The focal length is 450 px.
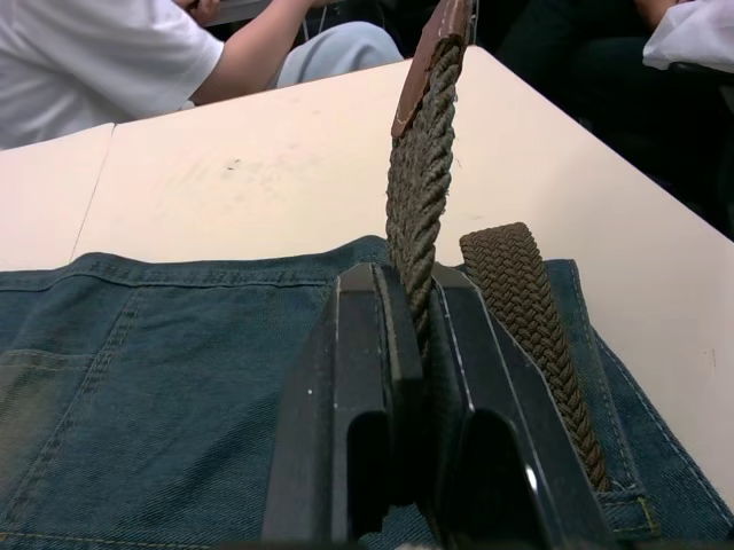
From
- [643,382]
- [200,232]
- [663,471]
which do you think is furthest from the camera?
[200,232]

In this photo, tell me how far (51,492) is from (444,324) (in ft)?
0.713

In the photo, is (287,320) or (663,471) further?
(287,320)

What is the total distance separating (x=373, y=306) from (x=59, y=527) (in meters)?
0.198

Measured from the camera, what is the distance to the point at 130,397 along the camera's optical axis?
0.229 meters

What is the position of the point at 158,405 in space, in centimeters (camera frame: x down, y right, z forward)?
(6.6, -10.2, 22.3)

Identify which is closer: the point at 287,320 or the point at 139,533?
the point at 139,533

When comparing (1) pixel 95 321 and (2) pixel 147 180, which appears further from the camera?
(2) pixel 147 180

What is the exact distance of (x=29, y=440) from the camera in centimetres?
21.7

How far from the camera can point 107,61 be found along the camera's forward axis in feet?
1.901

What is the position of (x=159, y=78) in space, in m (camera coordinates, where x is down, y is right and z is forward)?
(-0.264, -0.277, 0.609)

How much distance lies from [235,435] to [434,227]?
0.170 m

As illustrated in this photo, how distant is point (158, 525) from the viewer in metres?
0.180

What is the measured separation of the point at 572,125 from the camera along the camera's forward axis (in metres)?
0.370

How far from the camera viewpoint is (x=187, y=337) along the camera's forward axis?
255mm

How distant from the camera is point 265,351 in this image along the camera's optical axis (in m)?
0.239

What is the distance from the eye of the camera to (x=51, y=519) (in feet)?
0.614

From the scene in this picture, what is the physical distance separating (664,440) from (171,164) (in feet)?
1.376

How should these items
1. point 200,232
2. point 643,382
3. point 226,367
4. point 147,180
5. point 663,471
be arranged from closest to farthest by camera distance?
1. point 663,471
2. point 643,382
3. point 226,367
4. point 200,232
5. point 147,180

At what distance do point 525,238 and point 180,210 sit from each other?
0.889 ft

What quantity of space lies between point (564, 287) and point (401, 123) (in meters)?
0.170

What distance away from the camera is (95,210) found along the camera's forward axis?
1.245 ft

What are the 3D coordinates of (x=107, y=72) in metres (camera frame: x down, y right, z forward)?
(-0.262, -0.336, 0.585)
